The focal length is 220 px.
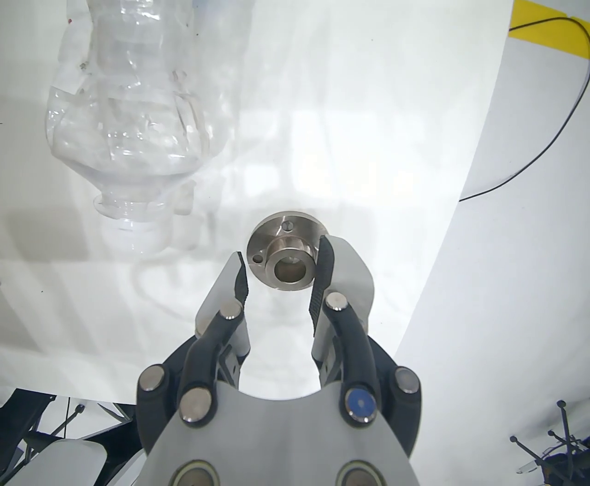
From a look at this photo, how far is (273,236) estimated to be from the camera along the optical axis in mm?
127

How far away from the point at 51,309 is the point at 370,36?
0.30 m

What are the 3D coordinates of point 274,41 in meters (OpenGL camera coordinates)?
(-0.010, 0.095, -0.101)

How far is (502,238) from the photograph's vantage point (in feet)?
2.68

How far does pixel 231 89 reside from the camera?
4.36 inches

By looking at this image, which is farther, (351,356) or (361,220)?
(361,220)

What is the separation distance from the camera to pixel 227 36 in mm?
99

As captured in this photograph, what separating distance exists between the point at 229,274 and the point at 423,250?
0.426 ft

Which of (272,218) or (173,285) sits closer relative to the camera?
(272,218)

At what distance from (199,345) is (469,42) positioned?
0.18 metres

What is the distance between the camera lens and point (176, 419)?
0.05m

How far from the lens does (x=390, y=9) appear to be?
95 millimetres

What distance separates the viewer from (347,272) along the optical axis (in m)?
0.10

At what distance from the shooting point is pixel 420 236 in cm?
14.9

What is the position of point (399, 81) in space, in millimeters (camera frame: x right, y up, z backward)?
(53, 80, -108)

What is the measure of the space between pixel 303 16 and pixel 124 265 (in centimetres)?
18.9

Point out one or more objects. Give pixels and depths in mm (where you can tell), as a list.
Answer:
- clear bottle (130, 115)
- desk (369, 115): 116 mm
- metal hub (281, 229): 129 mm
